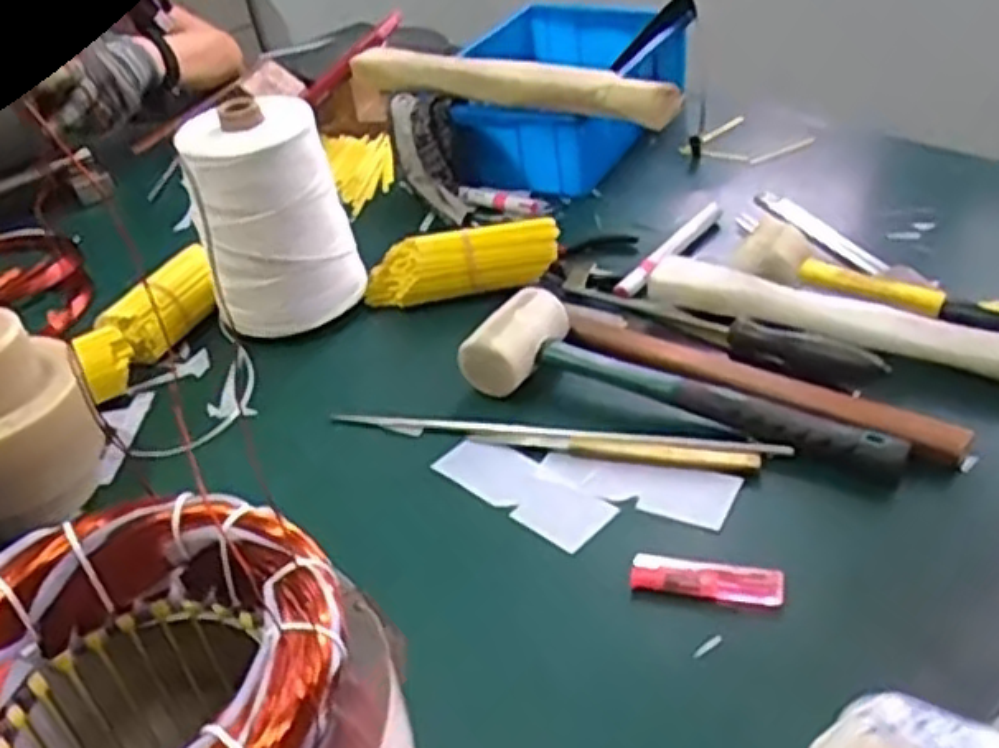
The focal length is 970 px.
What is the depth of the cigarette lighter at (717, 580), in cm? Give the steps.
Edge pixels: (629, 572), (784, 591)
Physical size: about 8.3 cm
Size in the image = sqrt((784 - 629)^2 + (591 - 572)^2) = 156 px
Depth = focal length * physical size / size in the image = 970 * 8.3 / 156 = 51.6 cm
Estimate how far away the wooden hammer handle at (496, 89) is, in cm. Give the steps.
Edge pixels: (350, 60), (681, 108)
Physical size: about 29.7 cm
Size in the image = sqrt((681 - 350)^2 + (108 - 60)^2) = 334 px
Depth = focal length * physical size / size in the image = 970 * 29.7 / 334 = 86.3 cm
